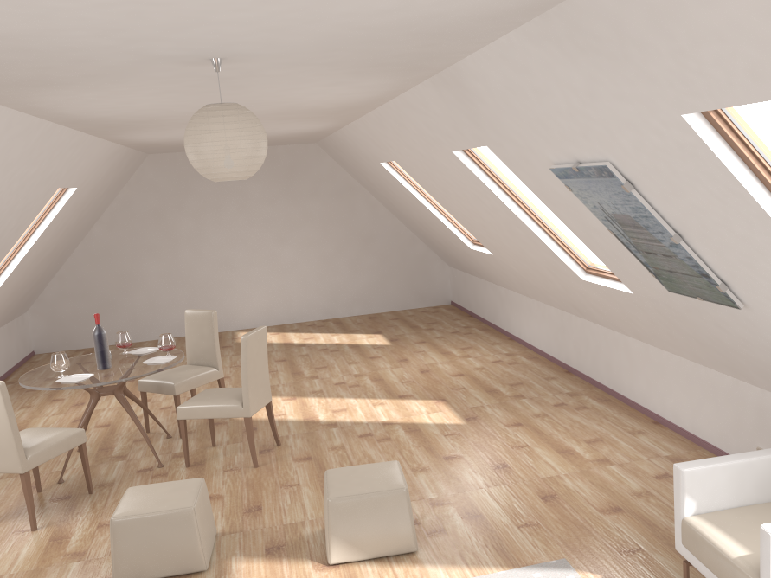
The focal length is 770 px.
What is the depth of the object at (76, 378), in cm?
560.6
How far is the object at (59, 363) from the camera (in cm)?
574.5
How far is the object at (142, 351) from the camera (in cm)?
638.9
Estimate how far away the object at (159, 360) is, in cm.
599.1
